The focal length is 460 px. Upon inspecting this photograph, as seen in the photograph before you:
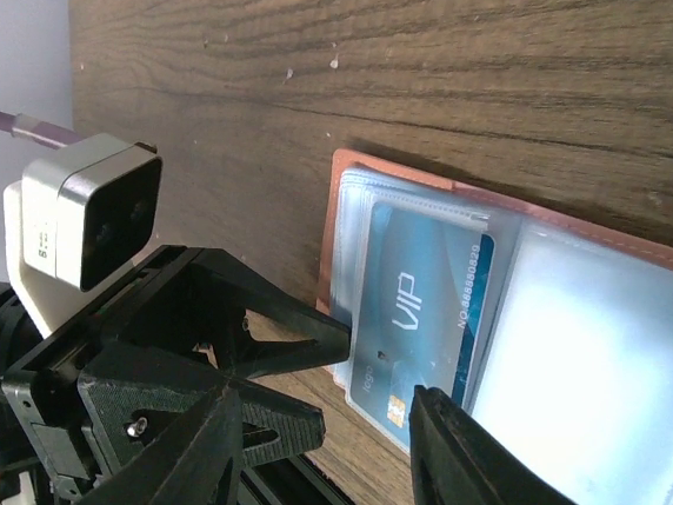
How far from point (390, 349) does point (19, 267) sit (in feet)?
0.444

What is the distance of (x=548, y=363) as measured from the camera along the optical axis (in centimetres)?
13.0

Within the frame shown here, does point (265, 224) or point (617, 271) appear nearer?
point (617, 271)

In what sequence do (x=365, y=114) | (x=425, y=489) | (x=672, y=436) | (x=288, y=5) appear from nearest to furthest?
(x=425, y=489) < (x=672, y=436) < (x=365, y=114) < (x=288, y=5)

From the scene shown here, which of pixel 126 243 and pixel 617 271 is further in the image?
pixel 126 243

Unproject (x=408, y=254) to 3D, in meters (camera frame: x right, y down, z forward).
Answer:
(0.026, 0.001, 0.165)

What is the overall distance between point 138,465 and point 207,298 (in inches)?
5.88

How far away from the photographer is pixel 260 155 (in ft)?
0.817

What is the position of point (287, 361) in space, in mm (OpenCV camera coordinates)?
(-22, 50, 208)

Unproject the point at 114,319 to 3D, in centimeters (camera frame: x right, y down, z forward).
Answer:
(-8.4, 2.5, 17.0)

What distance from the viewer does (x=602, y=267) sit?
0.119 meters

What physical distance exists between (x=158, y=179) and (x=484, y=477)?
6.01 inches

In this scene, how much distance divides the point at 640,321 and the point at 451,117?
86 mm

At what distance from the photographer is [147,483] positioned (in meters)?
0.057

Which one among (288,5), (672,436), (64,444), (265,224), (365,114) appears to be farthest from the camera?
(265,224)

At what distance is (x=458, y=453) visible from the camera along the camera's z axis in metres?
0.068

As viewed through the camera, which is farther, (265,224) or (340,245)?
(265,224)

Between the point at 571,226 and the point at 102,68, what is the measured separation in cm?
46.2

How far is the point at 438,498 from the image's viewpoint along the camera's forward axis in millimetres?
81

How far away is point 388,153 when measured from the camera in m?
0.182

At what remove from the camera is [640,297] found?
4.39 inches

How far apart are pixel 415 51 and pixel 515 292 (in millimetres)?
93

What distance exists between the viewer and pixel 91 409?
14.8 centimetres
